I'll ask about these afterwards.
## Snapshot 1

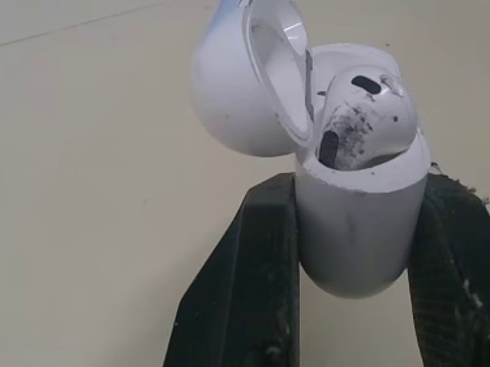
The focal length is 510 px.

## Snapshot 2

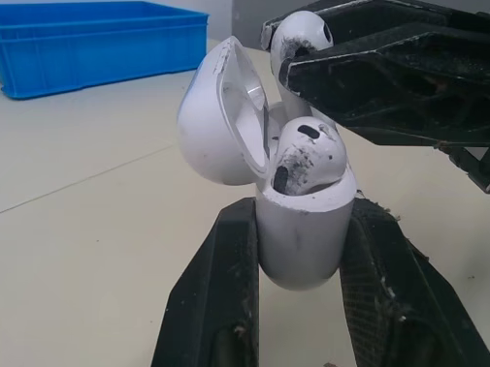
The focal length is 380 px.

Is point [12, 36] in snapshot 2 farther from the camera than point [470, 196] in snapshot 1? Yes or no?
Yes
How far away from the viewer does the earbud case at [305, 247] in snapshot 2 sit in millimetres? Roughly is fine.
74
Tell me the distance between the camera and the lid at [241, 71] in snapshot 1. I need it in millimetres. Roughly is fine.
65
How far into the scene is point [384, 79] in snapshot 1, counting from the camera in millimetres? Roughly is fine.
72
